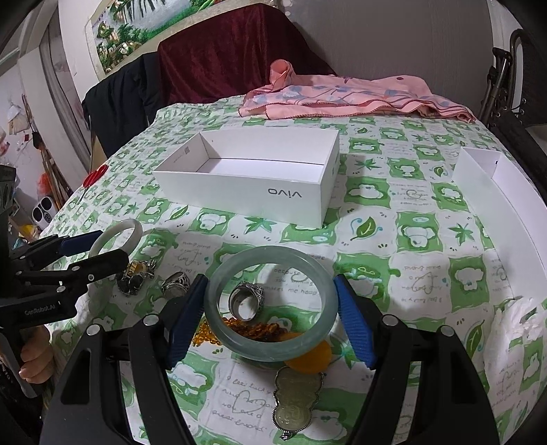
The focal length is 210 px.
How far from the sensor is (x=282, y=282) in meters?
0.144

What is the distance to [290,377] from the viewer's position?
0.099 m

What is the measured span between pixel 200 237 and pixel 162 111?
68.0 cm

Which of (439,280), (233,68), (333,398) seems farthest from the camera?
(233,68)

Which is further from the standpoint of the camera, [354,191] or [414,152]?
[414,152]

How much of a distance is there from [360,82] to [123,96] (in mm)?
978

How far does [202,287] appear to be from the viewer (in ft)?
0.334

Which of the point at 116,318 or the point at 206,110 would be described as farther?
the point at 206,110

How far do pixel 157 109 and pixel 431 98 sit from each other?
978 mm

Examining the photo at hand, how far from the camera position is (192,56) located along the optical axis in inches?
19.00

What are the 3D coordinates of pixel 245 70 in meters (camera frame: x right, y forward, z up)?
(-0.078, 0.483, 0.424)

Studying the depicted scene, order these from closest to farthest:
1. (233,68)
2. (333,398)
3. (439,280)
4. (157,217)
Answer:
(333,398), (439,280), (157,217), (233,68)

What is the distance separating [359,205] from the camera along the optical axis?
0.180 metres

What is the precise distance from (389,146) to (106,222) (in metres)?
0.412

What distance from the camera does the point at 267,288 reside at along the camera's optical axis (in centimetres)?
14.4

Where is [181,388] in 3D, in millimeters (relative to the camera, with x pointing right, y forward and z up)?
(-59, 97, -107)

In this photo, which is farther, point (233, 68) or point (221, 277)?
point (233, 68)

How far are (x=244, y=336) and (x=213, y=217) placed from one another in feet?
0.417

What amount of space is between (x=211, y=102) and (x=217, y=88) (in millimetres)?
53

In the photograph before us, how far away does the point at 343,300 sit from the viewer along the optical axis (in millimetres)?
94

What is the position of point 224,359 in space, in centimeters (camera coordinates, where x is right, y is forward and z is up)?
(-3.0, 11.1, -8.6)

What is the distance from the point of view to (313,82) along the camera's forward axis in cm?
54.0

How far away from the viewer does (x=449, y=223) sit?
0.478 ft
